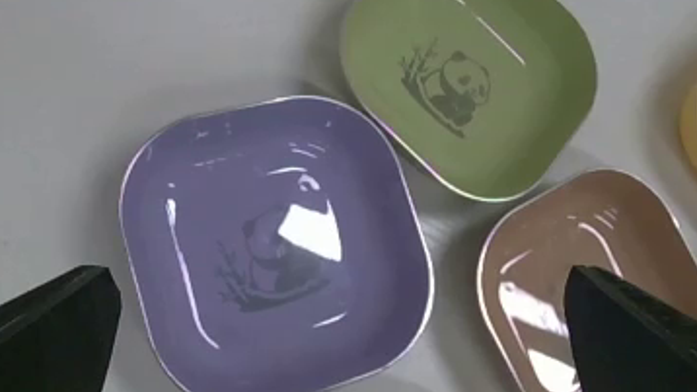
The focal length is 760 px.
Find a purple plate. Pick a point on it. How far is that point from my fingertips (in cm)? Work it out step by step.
Where the fingertips would meet: pixel (337, 283), depth: about 14.9 cm
Purple plate: pixel (273, 238), depth: about 39.7 cm
Ahead = object depth - fingertip depth = 39.7 - 14.9 = 24.8 cm
Right of the fingertips: about -4.3 cm
Down from the fingertips: about 0.4 cm
Total distance = sqrt(ahead^2 + right^2 + down^2) = sqrt(24.8^2 + (-4.3)^2 + 0.4^2) = 25.2 cm
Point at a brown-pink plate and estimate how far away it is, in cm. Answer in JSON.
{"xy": [602, 219], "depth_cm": 47.0}
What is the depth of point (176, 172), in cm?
38.5
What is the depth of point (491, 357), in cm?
42.7
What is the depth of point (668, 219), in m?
0.456
